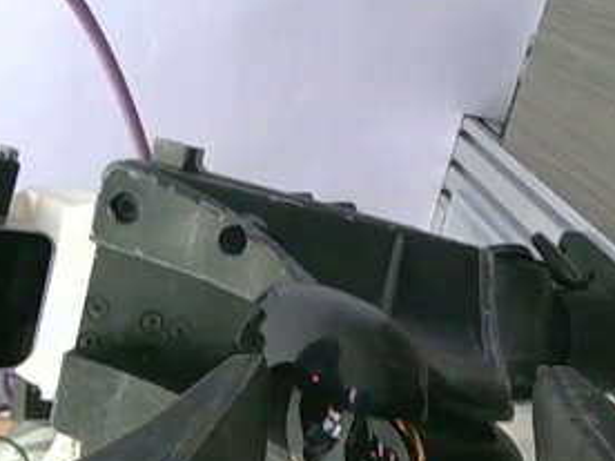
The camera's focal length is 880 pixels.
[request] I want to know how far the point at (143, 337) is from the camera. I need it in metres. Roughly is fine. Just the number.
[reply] 0.24
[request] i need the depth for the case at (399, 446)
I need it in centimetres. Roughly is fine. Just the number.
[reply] 14
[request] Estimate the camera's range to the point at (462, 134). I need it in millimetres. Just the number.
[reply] 790
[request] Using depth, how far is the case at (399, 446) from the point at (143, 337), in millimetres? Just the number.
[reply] 113
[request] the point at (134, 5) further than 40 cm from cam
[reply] Yes.
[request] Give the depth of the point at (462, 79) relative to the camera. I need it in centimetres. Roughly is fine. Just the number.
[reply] 77
